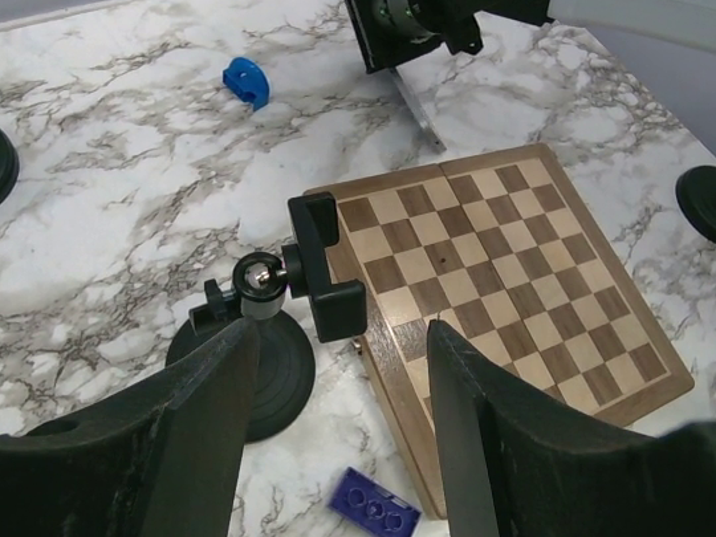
Input: Which one's further back, the point at 159,434 or the point at 527,256?
Output: Farther: the point at 527,256
Input: Locate the blue studded brick with one point.
Output: 374,509
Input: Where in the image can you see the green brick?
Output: There isn't a green brick in this view.
